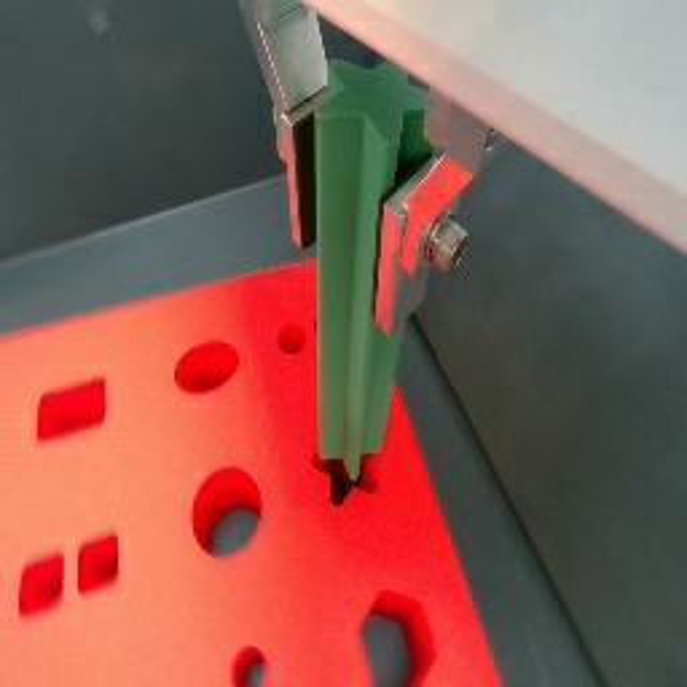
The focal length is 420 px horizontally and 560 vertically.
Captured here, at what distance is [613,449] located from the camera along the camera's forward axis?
0.790ft

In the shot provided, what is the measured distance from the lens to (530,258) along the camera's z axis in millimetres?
284

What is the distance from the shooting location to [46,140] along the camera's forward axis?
0.311m

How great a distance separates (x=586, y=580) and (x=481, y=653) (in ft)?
0.297

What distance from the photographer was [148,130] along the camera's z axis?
338 millimetres

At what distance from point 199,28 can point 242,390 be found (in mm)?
222

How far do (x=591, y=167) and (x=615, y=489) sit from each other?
0.227m

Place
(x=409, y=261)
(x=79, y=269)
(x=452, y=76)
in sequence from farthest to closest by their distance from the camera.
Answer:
(x=79, y=269) → (x=409, y=261) → (x=452, y=76)

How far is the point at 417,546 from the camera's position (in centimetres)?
21.5

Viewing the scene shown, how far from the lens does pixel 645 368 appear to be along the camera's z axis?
23.5cm

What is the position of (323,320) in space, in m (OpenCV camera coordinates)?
(-0.005, -0.007, 0.165)

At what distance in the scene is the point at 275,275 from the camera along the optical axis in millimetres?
287

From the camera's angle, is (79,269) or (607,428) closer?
(607,428)

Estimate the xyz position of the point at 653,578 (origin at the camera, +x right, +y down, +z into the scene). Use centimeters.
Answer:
(17.1, 9.5, 22.3)

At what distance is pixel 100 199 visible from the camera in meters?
0.347

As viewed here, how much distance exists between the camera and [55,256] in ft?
1.128

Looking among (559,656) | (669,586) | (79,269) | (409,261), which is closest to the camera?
(409,261)

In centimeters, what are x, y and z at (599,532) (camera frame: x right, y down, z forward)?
(15.3, 8.2, 24.0)

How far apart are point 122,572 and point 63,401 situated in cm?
9.2

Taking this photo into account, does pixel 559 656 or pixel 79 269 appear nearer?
pixel 559 656

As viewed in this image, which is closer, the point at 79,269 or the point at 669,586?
the point at 669,586

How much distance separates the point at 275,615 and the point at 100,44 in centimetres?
31.3

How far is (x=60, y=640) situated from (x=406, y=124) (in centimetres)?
21.5
